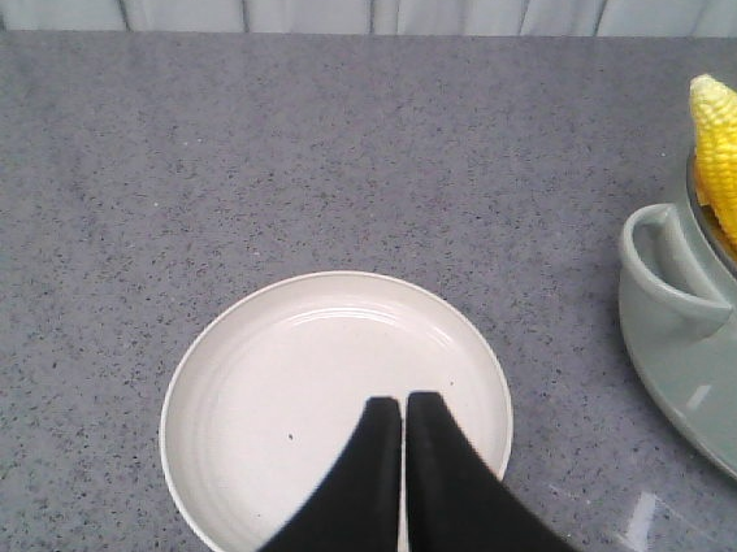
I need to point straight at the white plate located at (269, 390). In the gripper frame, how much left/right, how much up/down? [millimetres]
The sideways and vertical offset from the gripper's axis to the white plate located at (269, 390) is 79 millimetres left and 139 millimetres down.
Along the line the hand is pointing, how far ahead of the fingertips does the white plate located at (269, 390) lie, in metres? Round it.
Still 0.24 metres.
